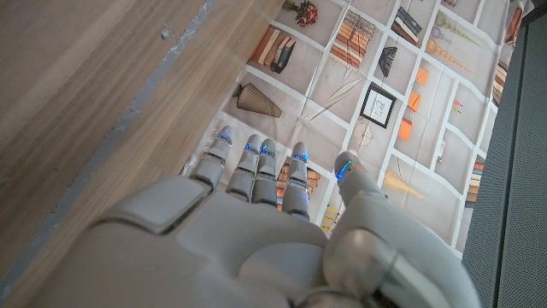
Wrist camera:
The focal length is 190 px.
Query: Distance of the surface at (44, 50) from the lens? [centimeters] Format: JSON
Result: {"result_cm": 10.8}
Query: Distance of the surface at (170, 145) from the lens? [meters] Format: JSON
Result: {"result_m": 0.311}
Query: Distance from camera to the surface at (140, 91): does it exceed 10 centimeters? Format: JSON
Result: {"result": true}
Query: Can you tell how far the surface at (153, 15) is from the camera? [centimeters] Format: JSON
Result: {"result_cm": 16.6}
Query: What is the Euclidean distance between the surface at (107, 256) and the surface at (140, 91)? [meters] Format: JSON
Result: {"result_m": 0.192}
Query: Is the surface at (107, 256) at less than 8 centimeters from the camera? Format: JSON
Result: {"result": true}
